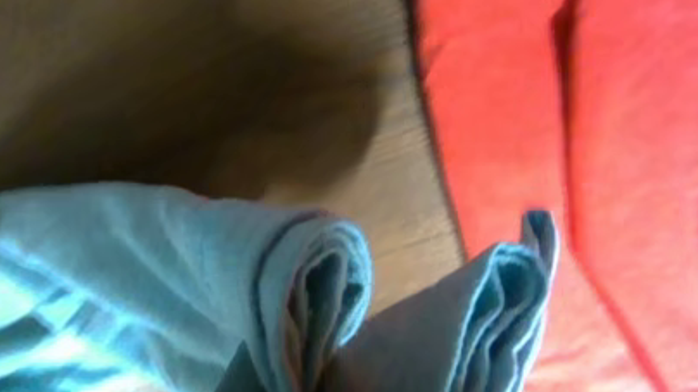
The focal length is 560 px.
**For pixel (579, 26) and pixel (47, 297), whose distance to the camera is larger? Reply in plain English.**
It would be pixel (47, 297).

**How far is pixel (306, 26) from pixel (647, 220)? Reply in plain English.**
0.167 m or so.

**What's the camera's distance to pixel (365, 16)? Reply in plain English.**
Roughly 0.226 m from the viewpoint.

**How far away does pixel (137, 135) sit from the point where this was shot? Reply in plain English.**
I'd estimate 0.248 m.

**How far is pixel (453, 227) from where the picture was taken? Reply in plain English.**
Maybe 0.265 m.

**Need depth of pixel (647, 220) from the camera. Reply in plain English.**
Estimated at 0.256 m.

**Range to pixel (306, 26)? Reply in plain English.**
I'd estimate 0.227 m.

